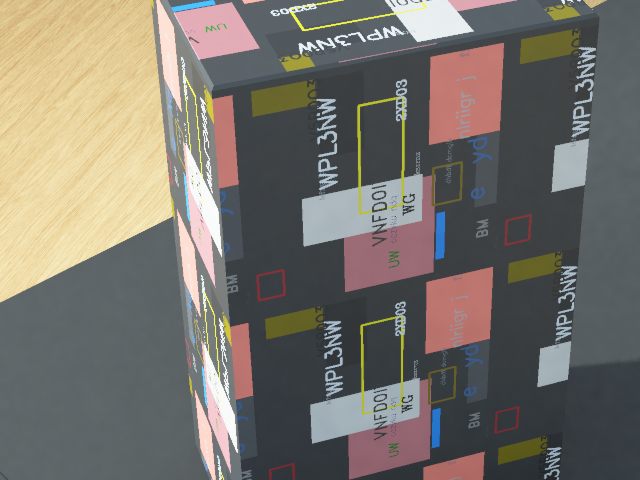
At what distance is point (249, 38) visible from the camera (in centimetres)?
35.7

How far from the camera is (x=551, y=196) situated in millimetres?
389

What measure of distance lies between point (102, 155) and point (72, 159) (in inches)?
2.22

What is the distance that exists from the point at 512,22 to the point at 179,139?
0.089m

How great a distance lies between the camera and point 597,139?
60.9cm

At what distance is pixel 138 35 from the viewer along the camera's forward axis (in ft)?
10.982

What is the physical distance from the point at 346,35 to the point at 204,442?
0.502ft

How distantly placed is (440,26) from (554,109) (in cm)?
3.6

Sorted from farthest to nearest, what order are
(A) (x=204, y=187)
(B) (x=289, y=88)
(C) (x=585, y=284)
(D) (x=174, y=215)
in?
1. (C) (x=585, y=284)
2. (D) (x=174, y=215)
3. (A) (x=204, y=187)
4. (B) (x=289, y=88)

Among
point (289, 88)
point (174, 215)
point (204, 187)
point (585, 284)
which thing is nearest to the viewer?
point (289, 88)

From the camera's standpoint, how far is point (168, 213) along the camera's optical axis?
282.3cm

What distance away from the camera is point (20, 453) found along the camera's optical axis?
1.571 feet

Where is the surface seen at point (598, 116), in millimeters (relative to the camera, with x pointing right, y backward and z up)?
(109, -623, 48)

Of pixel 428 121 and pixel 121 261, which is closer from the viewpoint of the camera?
pixel 428 121

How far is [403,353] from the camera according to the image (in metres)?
0.403

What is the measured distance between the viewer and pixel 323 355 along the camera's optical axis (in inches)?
15.52

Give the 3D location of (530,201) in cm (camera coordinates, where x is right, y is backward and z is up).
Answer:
(5.1, -38.7, 0.9)

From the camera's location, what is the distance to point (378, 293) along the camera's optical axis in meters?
0.388

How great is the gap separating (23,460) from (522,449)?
0.150m

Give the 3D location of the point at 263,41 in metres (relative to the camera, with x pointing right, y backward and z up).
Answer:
(-0.013, -0.356, 0.045)

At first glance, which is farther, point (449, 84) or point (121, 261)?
point (121, 261)

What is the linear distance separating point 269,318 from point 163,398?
125 millimetres
